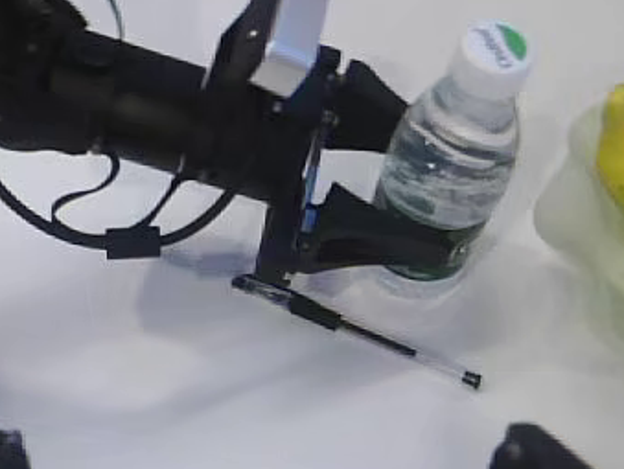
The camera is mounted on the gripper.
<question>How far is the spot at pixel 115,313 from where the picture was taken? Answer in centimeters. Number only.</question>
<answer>53.2</answer>
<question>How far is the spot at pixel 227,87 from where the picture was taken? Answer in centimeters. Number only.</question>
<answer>38.8</answer>
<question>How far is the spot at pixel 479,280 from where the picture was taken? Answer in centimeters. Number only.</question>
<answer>53.2</answer>
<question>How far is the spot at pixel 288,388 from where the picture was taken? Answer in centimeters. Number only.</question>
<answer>49.6</answer>
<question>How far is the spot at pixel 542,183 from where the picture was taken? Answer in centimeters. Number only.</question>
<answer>57.2</answer>
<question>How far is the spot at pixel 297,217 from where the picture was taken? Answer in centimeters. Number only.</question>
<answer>41.6</answer>
